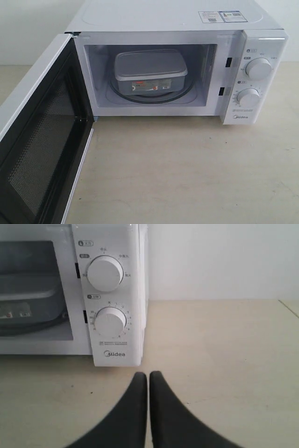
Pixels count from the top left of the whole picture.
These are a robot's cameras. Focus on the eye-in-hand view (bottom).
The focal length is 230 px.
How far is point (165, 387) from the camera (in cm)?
9.7
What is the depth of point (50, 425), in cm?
32.7
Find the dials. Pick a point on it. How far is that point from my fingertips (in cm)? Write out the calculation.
Where the fingertips would meet: pixel (151, 391), depth ≈ 12.0 cm
Dials: pixel (105, 273), depth ≈ 30.2 cm
Forward = object depth - fingertip depth = 30.2 - 12.0 = 18.2 cm
Right of the fingertips ≈ -5.8 cm
Down from the fingertips ≈ -10.4 cm
Straight-line distance = √(forward² + right² + down²) = √(18.2² + (-5.8)² + (-10.4)²) = 21.7 cm
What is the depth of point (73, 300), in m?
0.346
